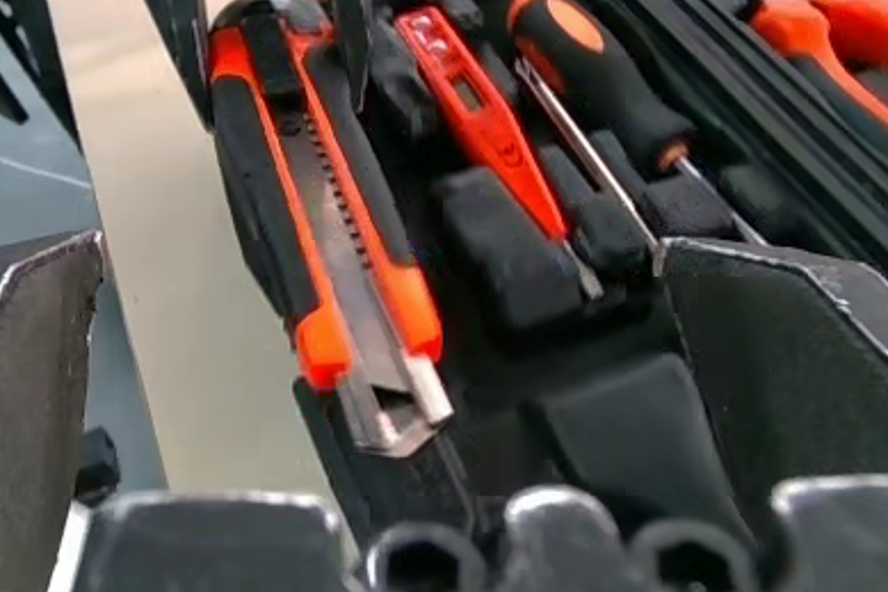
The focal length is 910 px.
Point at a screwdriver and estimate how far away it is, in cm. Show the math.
Pixel: (569, 46)
Opposite edges: (591, 121), (640, 76)
Apparent size = sqrt((640 - 591)**2 + (121 - 76)**2) = 67 px
Actual size ~ 1.9 cm
Depth = focal length * actual size / apparent size = 910 * 1.9 / 67 = 25.8 cm
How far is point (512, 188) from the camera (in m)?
0.244
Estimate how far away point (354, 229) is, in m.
0.205
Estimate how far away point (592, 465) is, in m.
0.189
